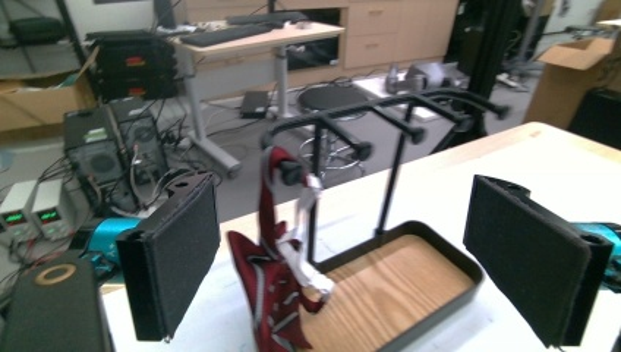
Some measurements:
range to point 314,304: 25.1 centimeters
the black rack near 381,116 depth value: 22.7 centimeters
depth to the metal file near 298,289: Can't see any metal file
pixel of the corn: Not in the image
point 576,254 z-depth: 6.1 centimeters
